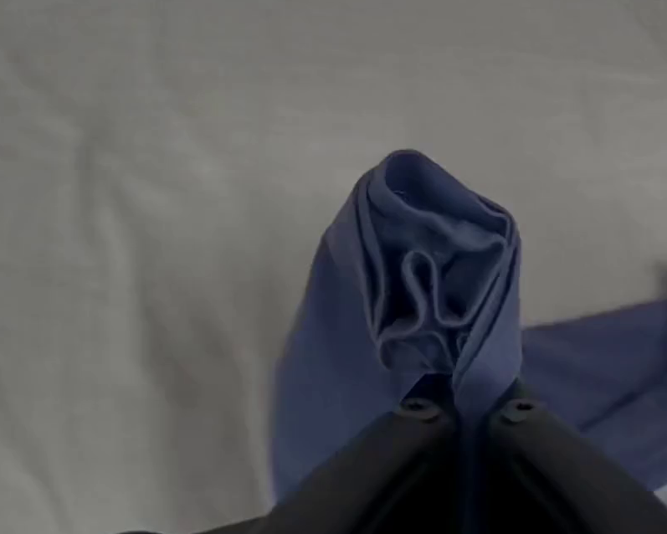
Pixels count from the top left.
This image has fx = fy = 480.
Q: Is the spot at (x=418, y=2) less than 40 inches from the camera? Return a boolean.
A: True
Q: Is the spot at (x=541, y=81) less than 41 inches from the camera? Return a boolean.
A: True
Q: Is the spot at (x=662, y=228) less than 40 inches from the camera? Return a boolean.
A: True
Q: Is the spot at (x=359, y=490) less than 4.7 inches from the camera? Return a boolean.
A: True
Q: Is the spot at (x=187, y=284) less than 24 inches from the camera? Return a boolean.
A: True
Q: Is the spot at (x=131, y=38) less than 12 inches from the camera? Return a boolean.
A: False
